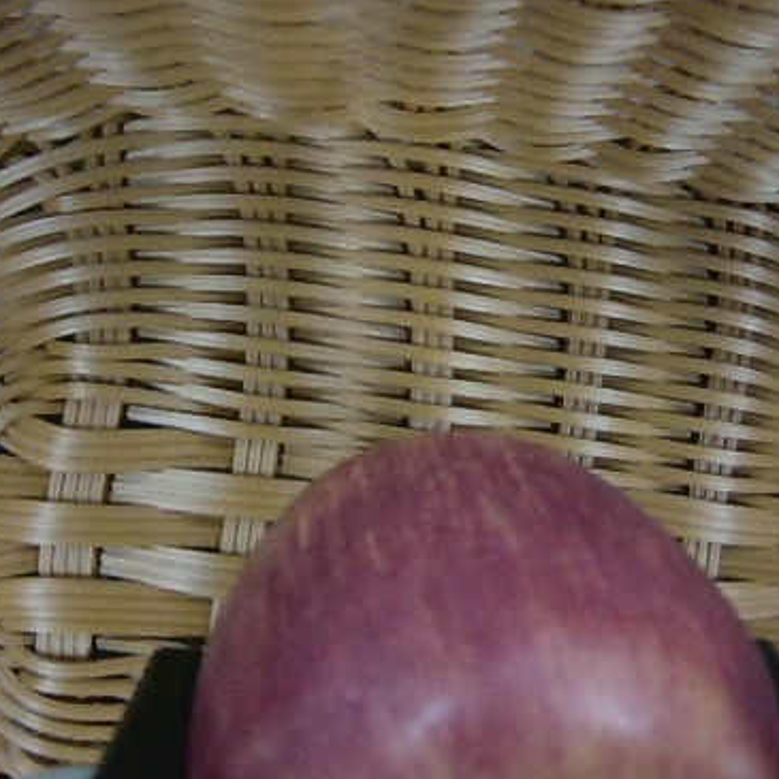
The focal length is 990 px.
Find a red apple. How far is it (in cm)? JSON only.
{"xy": [462, 639], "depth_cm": 11.6}
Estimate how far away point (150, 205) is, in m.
0.196
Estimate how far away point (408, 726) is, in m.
0.112
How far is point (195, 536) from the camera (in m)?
0.199
